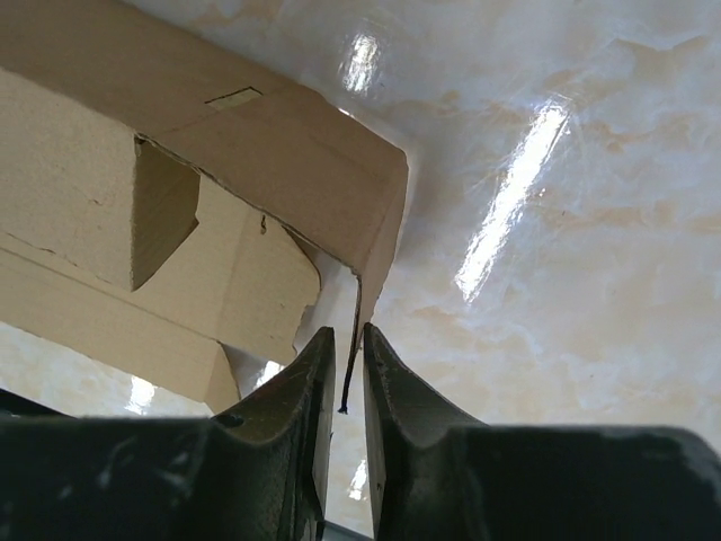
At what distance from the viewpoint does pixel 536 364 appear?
21.0cm

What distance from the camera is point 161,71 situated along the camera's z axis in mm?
127

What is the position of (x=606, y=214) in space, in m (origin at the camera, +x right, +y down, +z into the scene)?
(0.098, -0.024, 0.174)

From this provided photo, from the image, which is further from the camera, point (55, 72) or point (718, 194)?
point (718, 194)

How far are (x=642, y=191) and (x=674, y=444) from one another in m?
0.17

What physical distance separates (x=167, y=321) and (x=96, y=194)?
0.14 meters

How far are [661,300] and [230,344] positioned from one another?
0.21 metres

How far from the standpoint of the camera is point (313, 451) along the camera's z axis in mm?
75

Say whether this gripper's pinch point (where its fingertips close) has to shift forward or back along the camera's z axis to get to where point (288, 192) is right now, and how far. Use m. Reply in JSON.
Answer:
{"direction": "back", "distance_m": 0.038}

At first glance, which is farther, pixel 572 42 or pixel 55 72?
pixel 572 42

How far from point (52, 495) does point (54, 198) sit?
0.10m

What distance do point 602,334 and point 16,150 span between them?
0.721ft

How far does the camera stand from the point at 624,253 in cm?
17.9

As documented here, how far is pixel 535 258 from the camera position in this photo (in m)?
0.19

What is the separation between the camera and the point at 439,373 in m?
0.22

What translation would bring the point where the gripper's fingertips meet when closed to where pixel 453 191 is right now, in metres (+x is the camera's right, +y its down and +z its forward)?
(0.042, -0.054, 0.032)

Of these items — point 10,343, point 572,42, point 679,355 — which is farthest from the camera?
point 10,343

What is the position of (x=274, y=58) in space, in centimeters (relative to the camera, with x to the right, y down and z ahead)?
(-3.3, -8.4, 17.0)

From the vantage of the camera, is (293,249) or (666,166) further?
(293,249)

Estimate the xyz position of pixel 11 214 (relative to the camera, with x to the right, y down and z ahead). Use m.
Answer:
(-0.091, -0.015, 0.113)

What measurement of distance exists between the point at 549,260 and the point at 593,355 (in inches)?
2.11

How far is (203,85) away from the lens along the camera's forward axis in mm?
131

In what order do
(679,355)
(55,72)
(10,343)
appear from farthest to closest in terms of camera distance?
(10,343) > (679,355) > (55,72)

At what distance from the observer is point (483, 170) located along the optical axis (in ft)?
0.57

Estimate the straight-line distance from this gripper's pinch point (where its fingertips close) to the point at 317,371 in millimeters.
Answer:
47

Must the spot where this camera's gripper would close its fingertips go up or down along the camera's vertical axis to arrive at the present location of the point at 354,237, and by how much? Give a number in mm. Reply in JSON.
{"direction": "up", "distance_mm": 30}

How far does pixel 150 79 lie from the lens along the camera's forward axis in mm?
120
